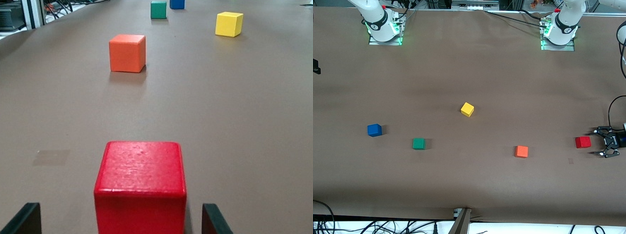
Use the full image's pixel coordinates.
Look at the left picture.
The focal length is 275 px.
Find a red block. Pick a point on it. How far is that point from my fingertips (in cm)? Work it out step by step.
Where the fingertips would meet: pixel (122, 209), depth ≈ 16.4 cm
Red block: pixel (141, 196), depth ≈ 14.2 cm
Ahead = object depth - fingertip depth = 14.2 - 16.4 = -2.2 cm
Right of the fingertips ≈ 1.1 cm
Down from the fingertips ≈ -1.6 cm
Straight-line distance = √(ahead² + right² + down²) = √((-2.2)² + 1.1² + (-1.6)²) = 2.9 cm
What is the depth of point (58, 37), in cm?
66.6
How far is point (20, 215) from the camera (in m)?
0.133
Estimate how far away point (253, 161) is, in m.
0.238
